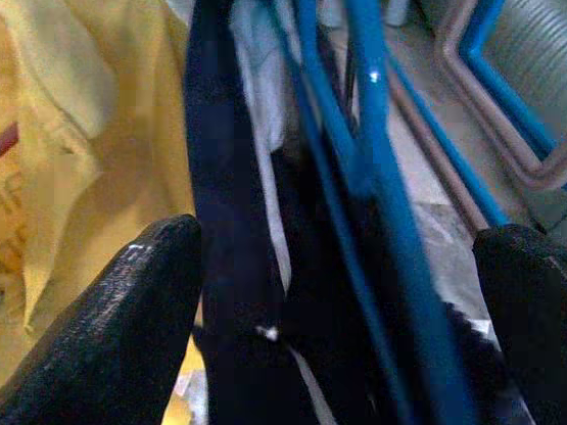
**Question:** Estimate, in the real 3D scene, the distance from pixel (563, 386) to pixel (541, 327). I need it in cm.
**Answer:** About 1.0 centimeters

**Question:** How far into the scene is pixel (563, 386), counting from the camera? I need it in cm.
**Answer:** About 6.9 centimeters

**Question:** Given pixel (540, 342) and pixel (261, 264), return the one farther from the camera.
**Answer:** Pixel (261, 264)

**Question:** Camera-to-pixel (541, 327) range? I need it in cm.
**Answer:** About 7.4 centimeters

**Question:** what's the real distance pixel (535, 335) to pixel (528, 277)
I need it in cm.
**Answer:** About 1.1 centimeters

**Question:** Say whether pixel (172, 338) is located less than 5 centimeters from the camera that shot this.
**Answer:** No

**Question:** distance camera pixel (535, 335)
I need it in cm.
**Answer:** About 7.5 centimeters

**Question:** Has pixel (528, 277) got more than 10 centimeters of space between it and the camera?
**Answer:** No

